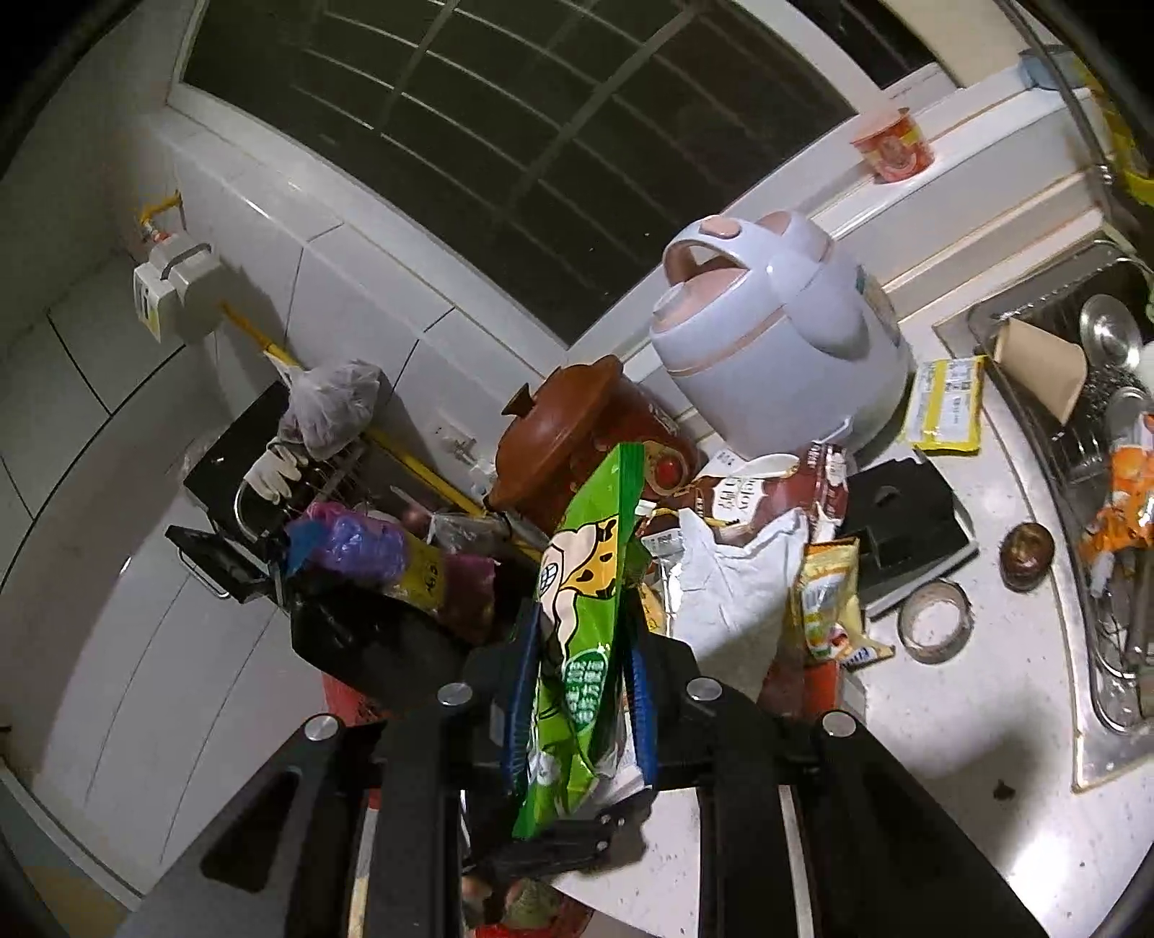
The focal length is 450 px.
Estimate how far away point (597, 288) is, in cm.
81.9
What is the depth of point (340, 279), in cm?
61.0
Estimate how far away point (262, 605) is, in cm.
105.5
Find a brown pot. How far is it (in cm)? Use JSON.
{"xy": [586, 408], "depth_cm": 44.5}
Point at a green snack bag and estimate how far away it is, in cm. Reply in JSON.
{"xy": [583, 561], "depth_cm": 11.9}
